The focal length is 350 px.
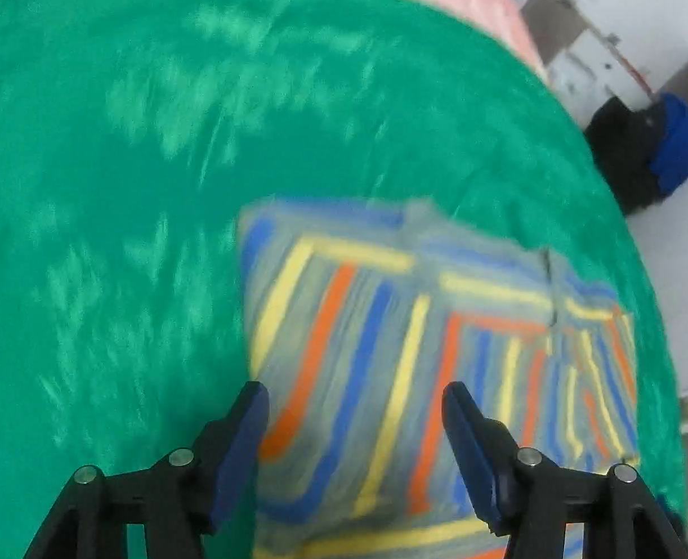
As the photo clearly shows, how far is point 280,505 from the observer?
132 mm

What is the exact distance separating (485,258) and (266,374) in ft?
0.601

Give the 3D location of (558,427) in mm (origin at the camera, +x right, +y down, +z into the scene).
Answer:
(164, 112, 209)

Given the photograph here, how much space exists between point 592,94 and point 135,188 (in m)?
1.609

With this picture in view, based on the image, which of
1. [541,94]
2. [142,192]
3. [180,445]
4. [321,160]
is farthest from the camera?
[541,94]

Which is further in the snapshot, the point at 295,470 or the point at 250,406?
the point at 295,470

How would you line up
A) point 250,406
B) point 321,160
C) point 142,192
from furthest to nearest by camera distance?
point 321,160 > point 142,192 > point 250,406

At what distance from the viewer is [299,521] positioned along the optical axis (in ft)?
0.429

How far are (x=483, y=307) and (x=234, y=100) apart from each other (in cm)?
24.1

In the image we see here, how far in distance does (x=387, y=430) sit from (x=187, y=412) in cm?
10.0

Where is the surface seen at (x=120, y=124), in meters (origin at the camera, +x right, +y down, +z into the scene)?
(-0.155, -0.109, 0.184)

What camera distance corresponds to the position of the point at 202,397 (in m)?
0.145

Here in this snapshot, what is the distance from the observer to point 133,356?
0.139 metres

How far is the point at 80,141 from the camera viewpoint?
0.167m

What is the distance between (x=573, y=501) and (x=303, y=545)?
0.410ft

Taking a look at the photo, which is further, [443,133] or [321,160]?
[443,133]

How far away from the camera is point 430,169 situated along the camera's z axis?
0.915 feet

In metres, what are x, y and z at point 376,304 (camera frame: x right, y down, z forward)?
(0.019, 0.014, 0.199)

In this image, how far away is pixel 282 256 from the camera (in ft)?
0.629

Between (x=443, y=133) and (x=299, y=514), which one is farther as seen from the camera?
(x=443, y=133)

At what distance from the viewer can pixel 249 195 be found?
0.663 feet

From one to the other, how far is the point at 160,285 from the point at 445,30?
64.4cm

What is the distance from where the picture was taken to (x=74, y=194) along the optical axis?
15.5 cm
